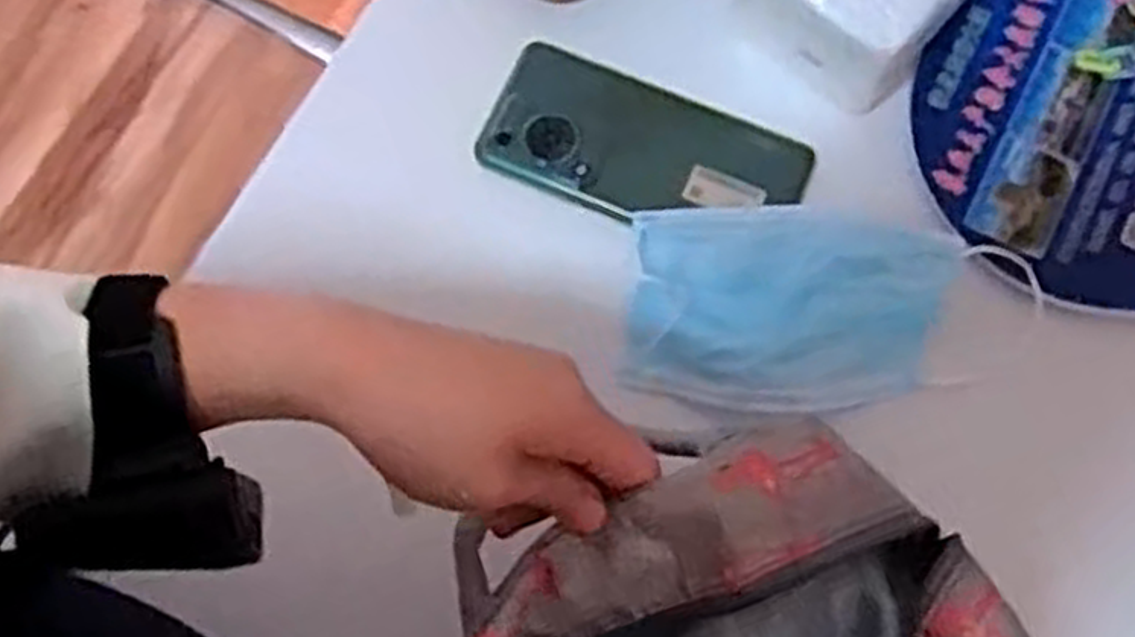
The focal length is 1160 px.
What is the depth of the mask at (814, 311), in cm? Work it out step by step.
Edge pixels: (632, 218), (1005, 252)
Physical size parallel to the image plane ~ 18.8 cm
Apparent size = sqrt((1005 - 632)**2 + (252 - 218)**2) = 375 px
Depth = focal length * physical size / apparent size = 1160 * 18.8 / 375 = 58.2 cm
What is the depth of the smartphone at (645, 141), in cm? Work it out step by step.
Edge pixels: (502, 87), (799, 203)
Physical size parallel to the image plane ~ 16.9 cm
Apparent size = sqrt((799 - 502)**2 + (203 - 87)**2) = 319 px
Depth = focal length * physical size / apparent size = 1160 * 16.9 / 319 = 61.5 cm
